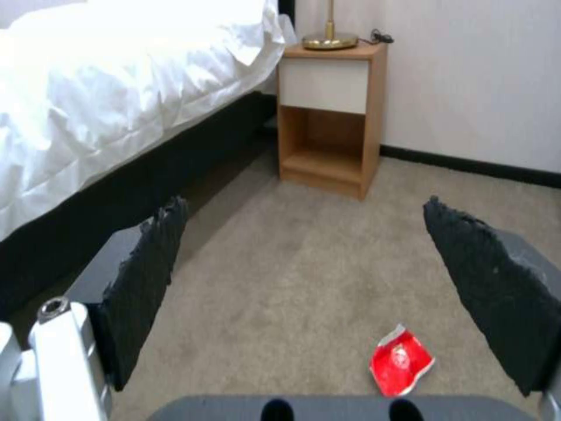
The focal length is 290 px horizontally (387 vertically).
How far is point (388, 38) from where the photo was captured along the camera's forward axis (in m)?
1.179

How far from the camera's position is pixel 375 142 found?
49.29 inches

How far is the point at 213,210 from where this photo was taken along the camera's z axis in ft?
3.950

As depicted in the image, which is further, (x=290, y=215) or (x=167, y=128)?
(x=290, y=215)

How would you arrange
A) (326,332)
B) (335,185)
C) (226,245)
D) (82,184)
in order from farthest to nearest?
(335,185)
(226,245)
(326,332)
(82,184)

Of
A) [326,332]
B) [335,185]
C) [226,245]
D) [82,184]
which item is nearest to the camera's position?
[82,184]

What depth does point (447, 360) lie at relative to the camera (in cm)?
67.2

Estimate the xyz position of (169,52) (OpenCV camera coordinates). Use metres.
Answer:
(-0.308, -0.331, 0.777)

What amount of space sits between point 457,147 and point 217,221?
3.626 feet

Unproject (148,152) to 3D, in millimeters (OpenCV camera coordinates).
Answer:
(-378, -127, 806)

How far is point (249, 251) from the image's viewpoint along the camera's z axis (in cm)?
100.3

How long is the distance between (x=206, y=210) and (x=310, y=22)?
2.908 feet

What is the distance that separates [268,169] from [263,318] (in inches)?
29.63

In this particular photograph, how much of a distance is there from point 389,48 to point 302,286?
951mm

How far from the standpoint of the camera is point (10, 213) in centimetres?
50.8

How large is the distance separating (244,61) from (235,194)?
466 millimetres

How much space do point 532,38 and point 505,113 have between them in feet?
0.698

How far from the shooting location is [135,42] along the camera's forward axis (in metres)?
0.703

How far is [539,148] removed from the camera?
1.141m

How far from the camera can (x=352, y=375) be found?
0.665 m

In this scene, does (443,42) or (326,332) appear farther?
(443,42)

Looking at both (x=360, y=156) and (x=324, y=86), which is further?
(x=360, y=156)

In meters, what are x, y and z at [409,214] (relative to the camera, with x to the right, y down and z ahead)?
(0.502, 0.006, 1.102)
